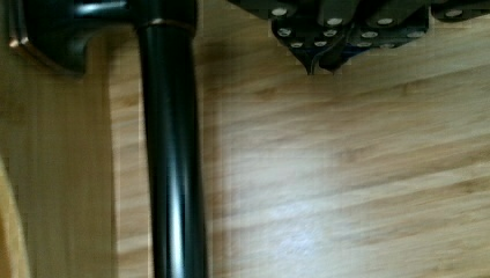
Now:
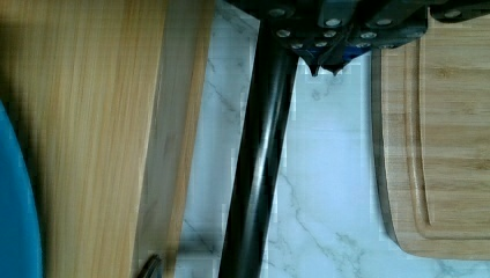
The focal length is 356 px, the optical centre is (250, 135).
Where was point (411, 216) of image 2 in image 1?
out of view
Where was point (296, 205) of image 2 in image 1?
out of view
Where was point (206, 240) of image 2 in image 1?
out of view
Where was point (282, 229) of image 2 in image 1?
out of view
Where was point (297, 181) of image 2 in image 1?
out of view
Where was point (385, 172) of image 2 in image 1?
out of view
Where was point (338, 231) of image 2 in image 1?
out of view
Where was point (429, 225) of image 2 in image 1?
out of view
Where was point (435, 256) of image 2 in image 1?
out of view
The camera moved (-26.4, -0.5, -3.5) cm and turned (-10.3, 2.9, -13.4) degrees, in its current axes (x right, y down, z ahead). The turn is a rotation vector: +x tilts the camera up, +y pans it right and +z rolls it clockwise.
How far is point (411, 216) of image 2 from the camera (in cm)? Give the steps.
Match in image 1: out of view, so can't triangulate
Depth by eye ~ 23.8 cm
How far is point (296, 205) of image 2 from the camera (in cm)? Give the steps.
Match in image 1: out of view, so can't triangulate
Depth by eye ~ 25.1 cm
